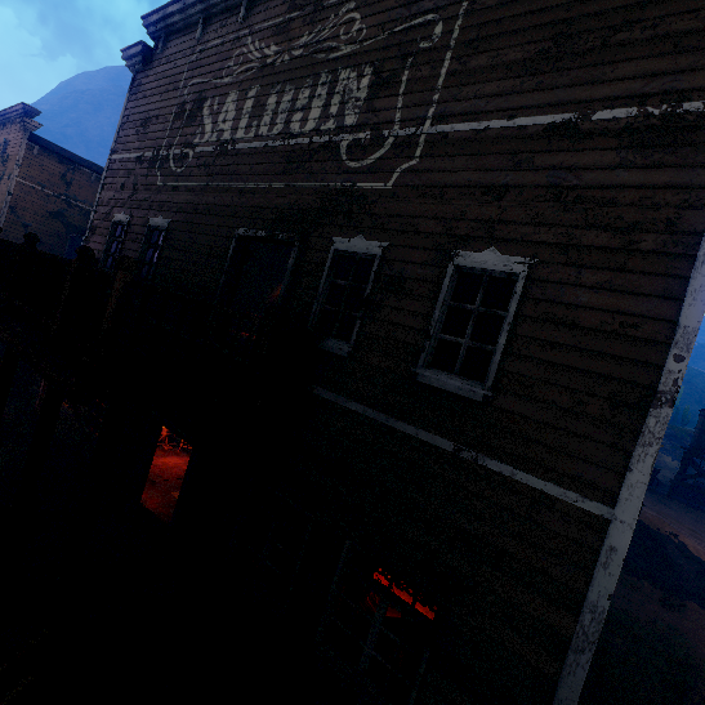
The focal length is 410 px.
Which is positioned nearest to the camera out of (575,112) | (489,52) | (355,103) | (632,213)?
(632,213)

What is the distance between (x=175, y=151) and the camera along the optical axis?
9.70 metres

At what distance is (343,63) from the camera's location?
275 inches

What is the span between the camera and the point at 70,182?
75.0 ft

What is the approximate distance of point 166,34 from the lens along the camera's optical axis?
35.9 feet

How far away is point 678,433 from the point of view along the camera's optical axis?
1683 inches

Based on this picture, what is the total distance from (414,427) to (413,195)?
319cm

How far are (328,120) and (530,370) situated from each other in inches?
210

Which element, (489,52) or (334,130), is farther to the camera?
(334,130)

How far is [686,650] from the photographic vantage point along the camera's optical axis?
12881 millimetres

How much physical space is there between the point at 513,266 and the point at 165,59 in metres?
11.4

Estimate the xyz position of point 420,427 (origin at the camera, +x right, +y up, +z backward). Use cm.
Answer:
(85, -94, -519)

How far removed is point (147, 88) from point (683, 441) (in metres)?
51.2

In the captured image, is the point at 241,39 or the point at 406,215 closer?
the point at 406,215

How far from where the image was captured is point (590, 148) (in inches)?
181

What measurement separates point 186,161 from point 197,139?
557 mm

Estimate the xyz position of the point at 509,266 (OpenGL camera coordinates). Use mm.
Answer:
(1820, 1000, -4859)

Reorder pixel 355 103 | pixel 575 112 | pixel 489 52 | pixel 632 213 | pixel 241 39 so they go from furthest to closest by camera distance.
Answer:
pixel 241 39 > pixel 355 103 > pixel 489 52 > pixel 575 112 > pixel 632 213

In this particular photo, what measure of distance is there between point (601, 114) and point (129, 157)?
11362 mm

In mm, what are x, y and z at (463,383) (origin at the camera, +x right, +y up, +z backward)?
(1304, -369, -4930)

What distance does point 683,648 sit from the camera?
42.3 ft

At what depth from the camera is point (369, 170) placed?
6.28 m

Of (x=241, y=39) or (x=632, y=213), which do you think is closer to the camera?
(x=632, y=213)
